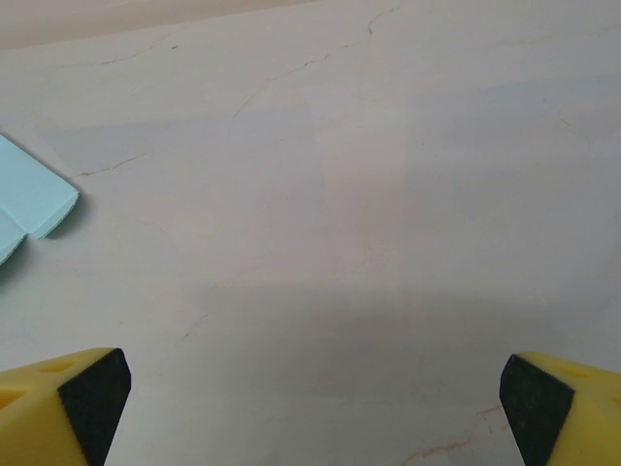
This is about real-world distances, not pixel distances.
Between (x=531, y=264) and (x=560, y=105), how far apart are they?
120 millimetres

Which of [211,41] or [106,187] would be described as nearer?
[106,187]

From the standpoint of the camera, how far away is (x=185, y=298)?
7.51 inches

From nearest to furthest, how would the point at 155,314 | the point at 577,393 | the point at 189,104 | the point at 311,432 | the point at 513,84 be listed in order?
1. the point at 577,393
2. the point at 311,432
3. the point at 155,314
4. the point at 513,84
5. the point at 189,104

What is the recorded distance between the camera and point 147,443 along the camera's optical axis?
0.152 m

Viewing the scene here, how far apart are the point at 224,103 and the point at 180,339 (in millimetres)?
189

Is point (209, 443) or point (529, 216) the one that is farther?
point (529, 216)

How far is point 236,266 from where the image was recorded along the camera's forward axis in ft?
0.648

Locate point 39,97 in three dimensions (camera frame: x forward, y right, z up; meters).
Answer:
(0.355, -0.253, 0.127)

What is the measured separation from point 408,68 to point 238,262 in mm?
192

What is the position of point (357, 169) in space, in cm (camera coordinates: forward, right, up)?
(22.5, 2.9, 3.7)

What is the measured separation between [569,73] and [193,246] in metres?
0.259

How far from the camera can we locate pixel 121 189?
0.251 m

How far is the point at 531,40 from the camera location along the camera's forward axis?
0.273m

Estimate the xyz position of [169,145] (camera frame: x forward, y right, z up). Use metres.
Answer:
(0.273, -0.100, 0.063)

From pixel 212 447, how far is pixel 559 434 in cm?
12.1

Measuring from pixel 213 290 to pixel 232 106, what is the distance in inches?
6.24

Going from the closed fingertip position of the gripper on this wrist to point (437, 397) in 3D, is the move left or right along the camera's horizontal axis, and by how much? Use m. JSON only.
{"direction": "right", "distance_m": 0.047}

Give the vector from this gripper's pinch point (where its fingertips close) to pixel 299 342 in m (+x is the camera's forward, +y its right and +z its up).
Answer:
(0.073, -0.005, -0.014)

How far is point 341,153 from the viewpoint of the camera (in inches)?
9.27

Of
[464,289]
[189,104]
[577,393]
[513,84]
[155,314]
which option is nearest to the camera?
[577,393]

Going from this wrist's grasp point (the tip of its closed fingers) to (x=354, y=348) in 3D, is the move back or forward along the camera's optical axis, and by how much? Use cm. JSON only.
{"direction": "forward", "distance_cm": 6.7}

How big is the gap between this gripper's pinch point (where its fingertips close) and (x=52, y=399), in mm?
54

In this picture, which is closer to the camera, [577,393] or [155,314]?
[577,393]

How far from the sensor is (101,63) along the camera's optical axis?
1.230 ft

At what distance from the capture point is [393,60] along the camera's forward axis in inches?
11.33

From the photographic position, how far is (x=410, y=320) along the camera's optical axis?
0.163m
